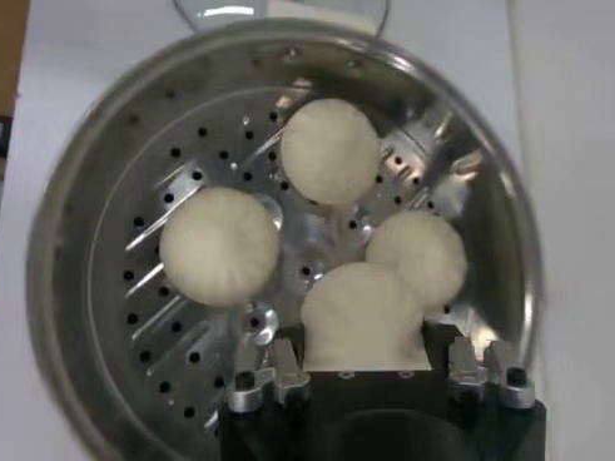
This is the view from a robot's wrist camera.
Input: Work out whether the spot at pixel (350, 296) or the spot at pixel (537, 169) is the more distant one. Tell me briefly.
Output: That would be the spot at pixel (537, 169).
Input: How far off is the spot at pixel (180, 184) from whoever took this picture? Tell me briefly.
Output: It's 30 cm away.
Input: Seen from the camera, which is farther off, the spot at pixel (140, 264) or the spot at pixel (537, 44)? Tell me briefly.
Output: The spot at pixel (537, 44), I'd say.
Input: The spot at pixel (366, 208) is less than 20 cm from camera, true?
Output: No.
